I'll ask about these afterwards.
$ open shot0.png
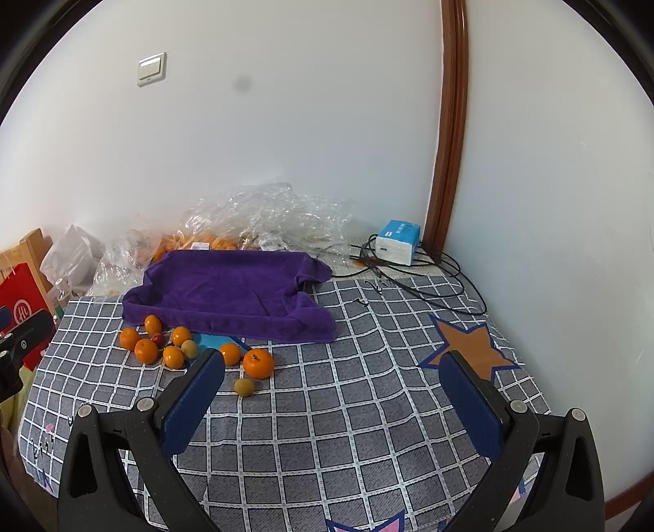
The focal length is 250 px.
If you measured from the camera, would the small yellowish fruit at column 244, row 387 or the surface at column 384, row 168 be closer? small yellowish fruit at column 244, row 387
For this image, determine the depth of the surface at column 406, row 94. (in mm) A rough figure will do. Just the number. 506
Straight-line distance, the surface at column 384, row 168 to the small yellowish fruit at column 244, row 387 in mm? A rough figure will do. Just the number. 598
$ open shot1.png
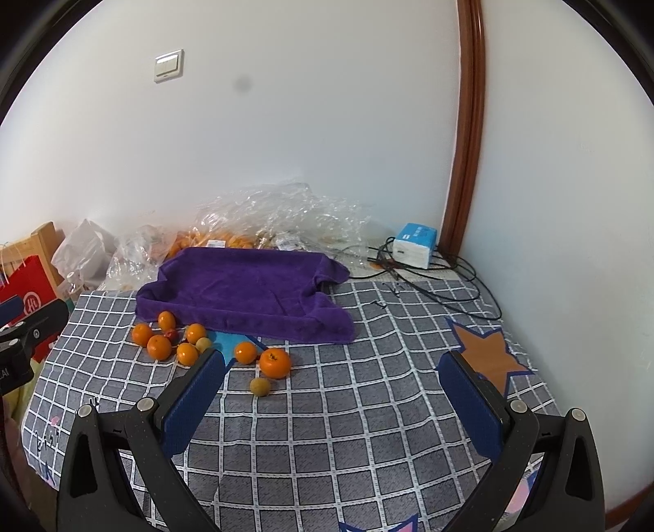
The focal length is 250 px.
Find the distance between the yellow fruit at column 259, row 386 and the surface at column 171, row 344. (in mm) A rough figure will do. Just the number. 164
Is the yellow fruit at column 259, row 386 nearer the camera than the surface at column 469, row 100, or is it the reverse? yellow fruit at column 259, row 386
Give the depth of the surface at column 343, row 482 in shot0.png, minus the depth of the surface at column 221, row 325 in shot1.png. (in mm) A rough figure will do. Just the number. -160
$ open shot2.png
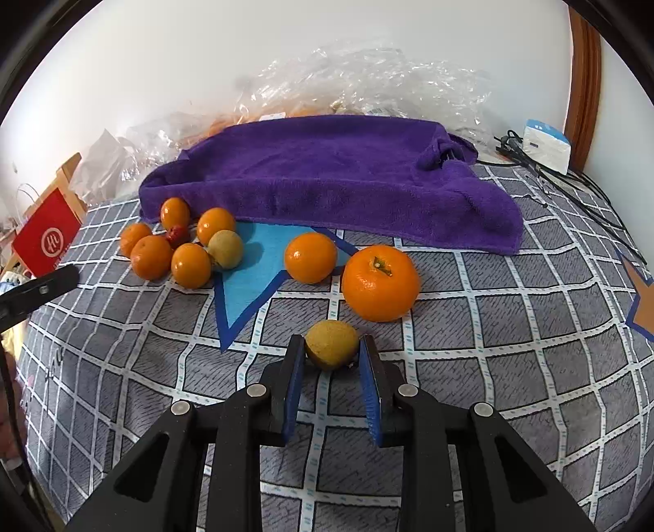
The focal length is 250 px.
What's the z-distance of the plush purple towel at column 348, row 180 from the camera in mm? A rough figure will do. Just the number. 165
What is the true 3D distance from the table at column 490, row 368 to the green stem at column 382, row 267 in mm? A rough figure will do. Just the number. 81
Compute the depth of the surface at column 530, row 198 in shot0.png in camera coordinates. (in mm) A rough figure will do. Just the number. 350
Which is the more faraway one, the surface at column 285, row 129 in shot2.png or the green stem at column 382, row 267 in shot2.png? surface at column 285, row 129 in shot2.png
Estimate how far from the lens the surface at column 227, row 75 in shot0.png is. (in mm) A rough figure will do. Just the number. 418
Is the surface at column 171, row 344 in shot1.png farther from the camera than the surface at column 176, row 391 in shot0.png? yes
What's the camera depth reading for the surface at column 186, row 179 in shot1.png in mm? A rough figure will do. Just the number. 555
